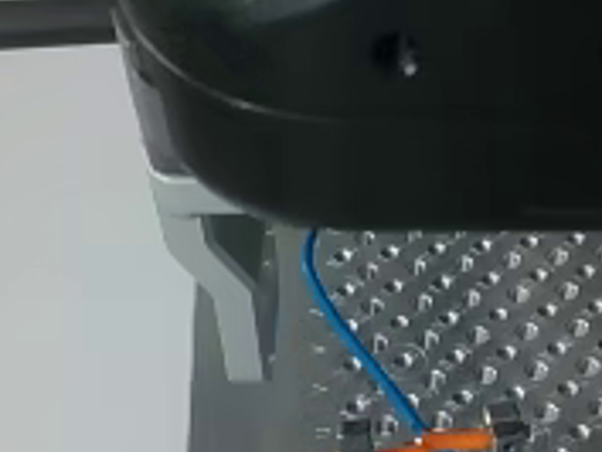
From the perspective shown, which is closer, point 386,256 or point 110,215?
point 386,256

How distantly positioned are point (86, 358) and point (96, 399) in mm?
24

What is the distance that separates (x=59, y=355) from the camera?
0.428 meters

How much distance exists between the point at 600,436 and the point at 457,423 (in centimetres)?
5.2

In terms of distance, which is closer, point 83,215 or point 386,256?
point 386,256

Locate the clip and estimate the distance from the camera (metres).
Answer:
(464, 440), 0.174 metres

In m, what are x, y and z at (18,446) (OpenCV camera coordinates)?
(-0.106, 0.083, 0.393)

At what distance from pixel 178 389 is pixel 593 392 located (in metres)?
0.160

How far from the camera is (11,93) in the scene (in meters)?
0.597

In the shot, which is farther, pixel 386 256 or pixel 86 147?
pixel 86 147

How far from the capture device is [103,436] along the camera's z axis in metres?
0.393

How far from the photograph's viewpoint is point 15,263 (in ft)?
1.562

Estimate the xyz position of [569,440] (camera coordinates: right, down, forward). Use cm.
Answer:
(9.6, 7.7, 36.1)

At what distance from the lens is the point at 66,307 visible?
1.475 feet

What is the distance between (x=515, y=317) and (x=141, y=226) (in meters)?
0.183

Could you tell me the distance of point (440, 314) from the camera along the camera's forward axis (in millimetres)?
410

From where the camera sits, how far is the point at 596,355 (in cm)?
38.8

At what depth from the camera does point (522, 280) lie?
420 mm
